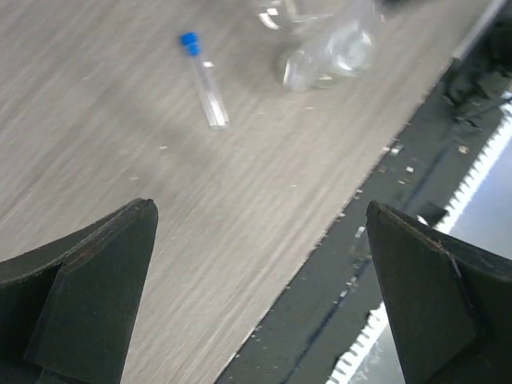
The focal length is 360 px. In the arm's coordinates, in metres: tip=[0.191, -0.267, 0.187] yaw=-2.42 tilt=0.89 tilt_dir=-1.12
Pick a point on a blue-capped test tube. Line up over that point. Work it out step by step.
Blue-capped test tube: at (208, 92)
Spot straight below the gripper: (198, 179)
Offset right in the image ≈ 0.009 m
Offset up in the image ≈ 0.075 m
Image right, in the arm's axes = (cos(yaw), sin(yaw)) = (cos(-2.42), sin(-2.42)) = (-0.751, -0.661)
Image up, in the arm's axes = (-sin(yaw), cos(yaw)) = (0.661, -0.751)
Move = offset right × image right + offset up × image up = 0.009 × (-0.751, -0.661) + 0.075 × (0.661, -0.751) = (0.043, -0.062) m
Target = tip + move = (0.191, -0.267) + (0.043, -0.062) = (0.234, -0.329) m
Length of the move = √(0.043² + (-0.062)²) = 0.075 m
Lined up before moving (within 0.02 m)? 0.075 ≥ 0.02, so no
